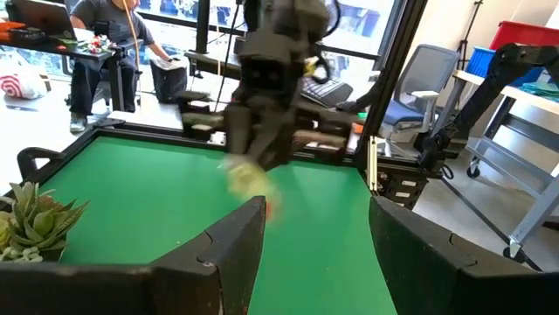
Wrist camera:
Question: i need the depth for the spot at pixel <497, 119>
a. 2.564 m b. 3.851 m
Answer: a

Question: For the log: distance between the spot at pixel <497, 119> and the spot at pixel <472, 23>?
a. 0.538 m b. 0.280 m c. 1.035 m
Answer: c

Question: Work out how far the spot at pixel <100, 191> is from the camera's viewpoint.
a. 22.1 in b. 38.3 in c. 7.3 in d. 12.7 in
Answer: a

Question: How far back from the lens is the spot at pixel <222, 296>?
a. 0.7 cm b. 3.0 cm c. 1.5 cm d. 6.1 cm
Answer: d

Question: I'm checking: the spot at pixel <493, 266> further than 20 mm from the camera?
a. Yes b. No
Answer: a

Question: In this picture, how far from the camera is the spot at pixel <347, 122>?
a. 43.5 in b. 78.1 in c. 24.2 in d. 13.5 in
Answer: d

